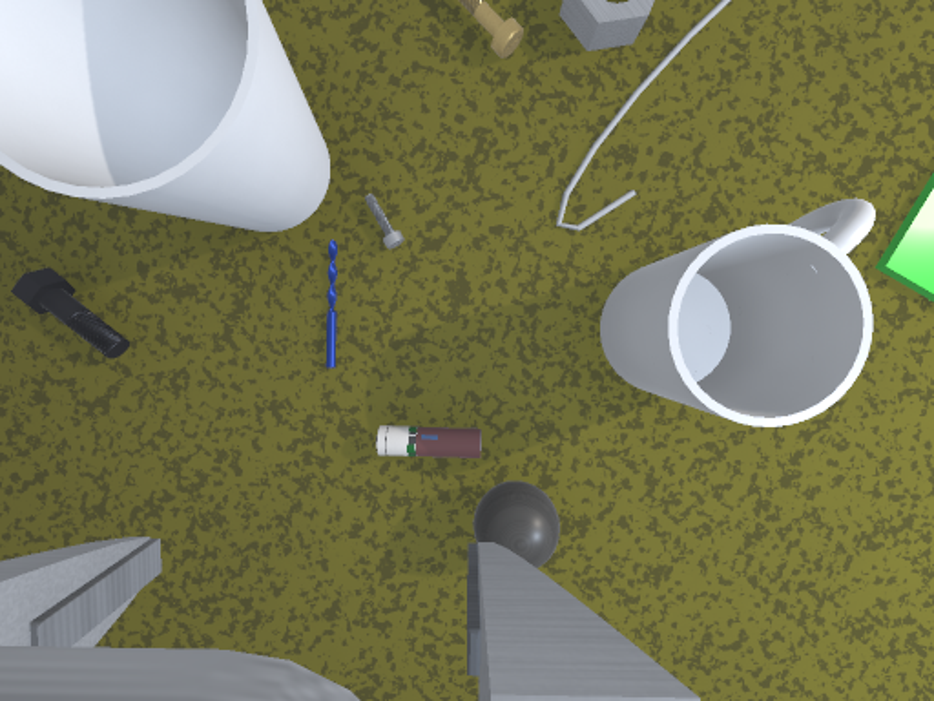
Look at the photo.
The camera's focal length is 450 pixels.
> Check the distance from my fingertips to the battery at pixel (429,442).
0.119 metres.
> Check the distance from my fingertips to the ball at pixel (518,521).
0.114 metres.
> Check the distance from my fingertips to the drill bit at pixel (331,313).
0.145 metres.
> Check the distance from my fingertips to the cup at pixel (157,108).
0.198 metres.
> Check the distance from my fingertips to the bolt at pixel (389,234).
0.156 metres.
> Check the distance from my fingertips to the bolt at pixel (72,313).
0.205 metres.
